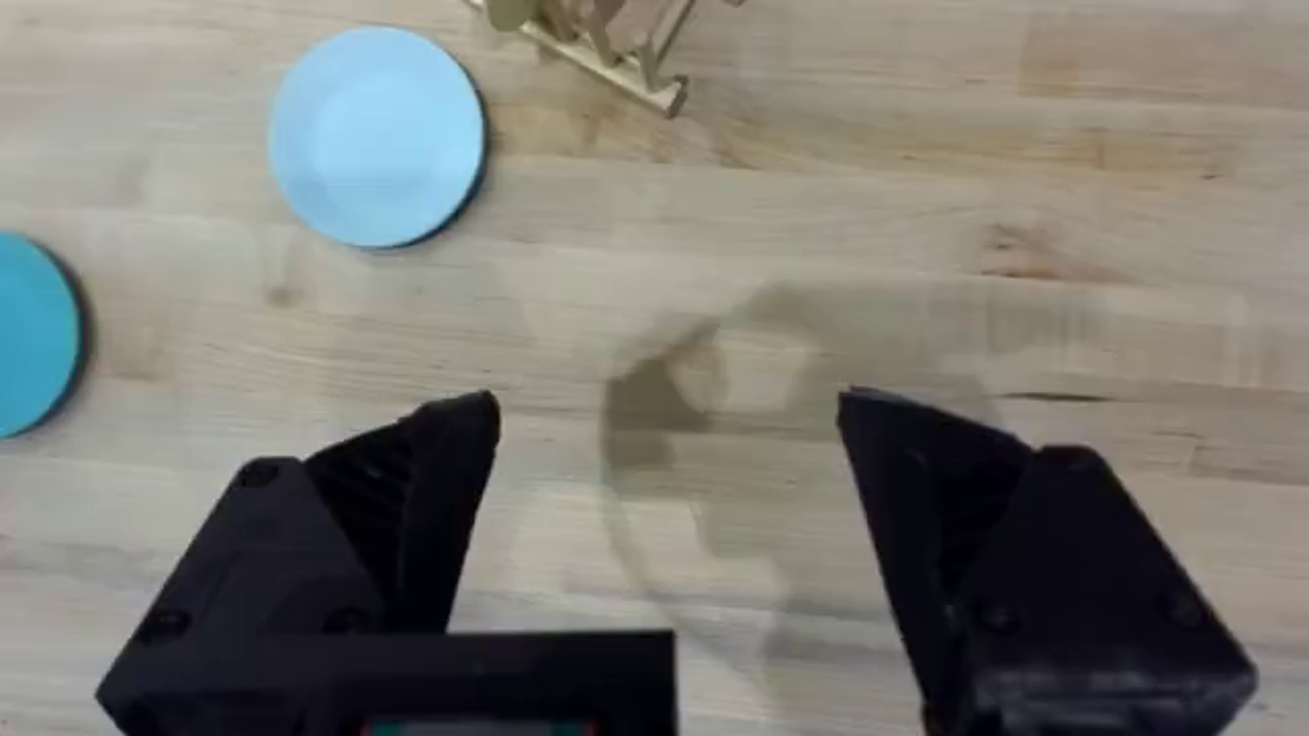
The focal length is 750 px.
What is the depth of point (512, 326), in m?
0.392
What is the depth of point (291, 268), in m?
0.401
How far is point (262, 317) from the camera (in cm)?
40.2
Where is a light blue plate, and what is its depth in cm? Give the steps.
Pixel: (379, 123)
Opposite edges: (271, 138), (485, 138)
Apparent size = 485 - 271 = 214 px
True size ≈ 11.6 cm
Distance from the camera = focal length * true size / apparent size = 750 * 11.6 / 214 = 40.7 cm
